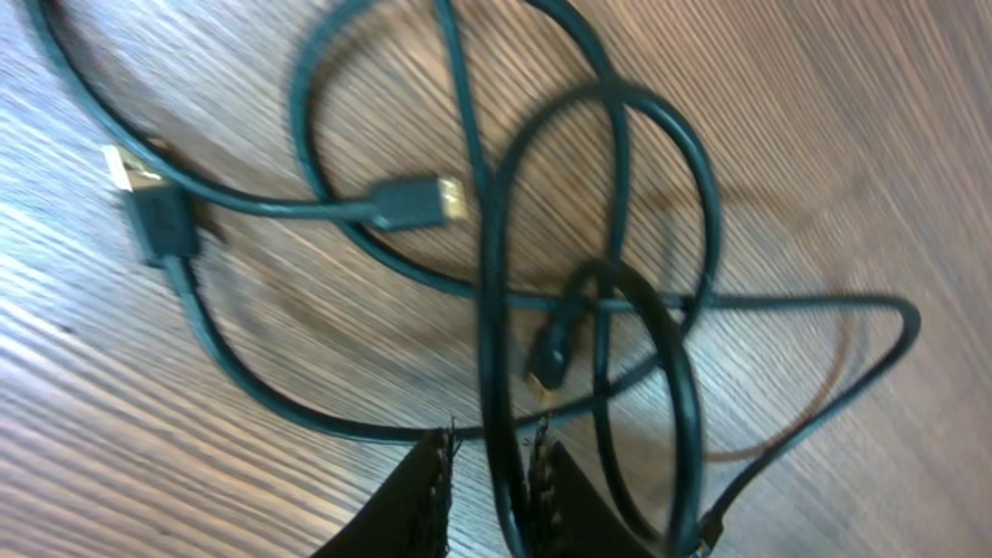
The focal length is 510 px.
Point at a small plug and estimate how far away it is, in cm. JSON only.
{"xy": [414, 202], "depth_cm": 14.5}
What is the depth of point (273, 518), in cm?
18.7
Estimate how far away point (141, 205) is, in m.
0.131
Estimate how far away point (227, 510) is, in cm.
18.0
